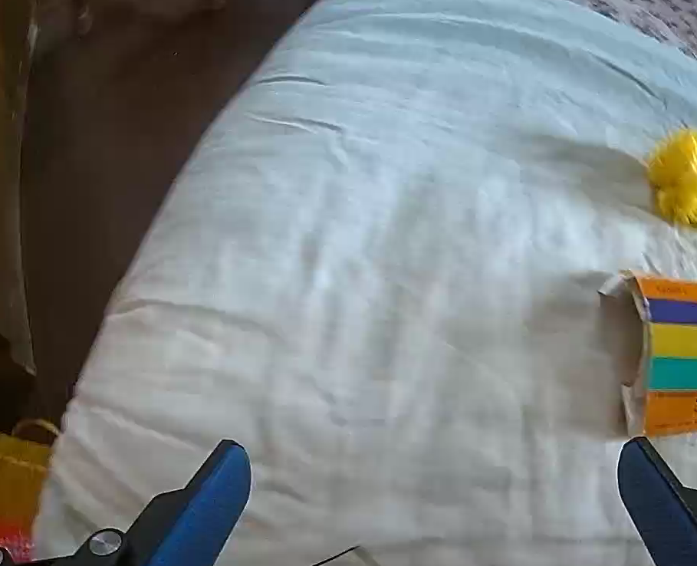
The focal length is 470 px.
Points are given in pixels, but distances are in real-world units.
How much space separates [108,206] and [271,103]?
0.733 m

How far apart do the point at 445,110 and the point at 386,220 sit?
75mm

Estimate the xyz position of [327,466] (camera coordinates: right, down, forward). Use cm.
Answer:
(-0.8, 5.5, 13.6)

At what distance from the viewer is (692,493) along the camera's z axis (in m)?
0.069

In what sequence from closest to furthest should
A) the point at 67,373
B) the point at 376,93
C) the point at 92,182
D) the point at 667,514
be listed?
1. the point at 667,514
2. the point at 376,93
3. the point at 67,373
4. the point at 92,182

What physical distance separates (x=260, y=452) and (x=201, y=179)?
0.377ft

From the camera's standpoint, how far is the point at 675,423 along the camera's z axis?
136mm

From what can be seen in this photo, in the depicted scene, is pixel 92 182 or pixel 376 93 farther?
pixel 92 182

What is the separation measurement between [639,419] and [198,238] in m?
0.179

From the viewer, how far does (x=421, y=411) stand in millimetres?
146

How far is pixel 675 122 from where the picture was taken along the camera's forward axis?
23.2 centimetres

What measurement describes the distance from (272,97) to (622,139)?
0.609 feet

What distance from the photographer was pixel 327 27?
0.813 feet

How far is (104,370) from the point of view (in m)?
0.150

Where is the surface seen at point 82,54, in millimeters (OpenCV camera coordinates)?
(-762, -627, 1041)

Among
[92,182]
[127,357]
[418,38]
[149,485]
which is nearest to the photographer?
[149,485]

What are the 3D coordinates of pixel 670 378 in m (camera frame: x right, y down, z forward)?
(0.111, 0.033, 0.133)

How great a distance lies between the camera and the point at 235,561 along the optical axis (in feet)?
0.394

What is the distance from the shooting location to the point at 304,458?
137 millimetres

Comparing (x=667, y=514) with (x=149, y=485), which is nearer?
(x=667, y=514)

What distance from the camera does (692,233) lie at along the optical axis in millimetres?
193

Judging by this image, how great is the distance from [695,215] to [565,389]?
0.392ft

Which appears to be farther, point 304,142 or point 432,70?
point 432,70
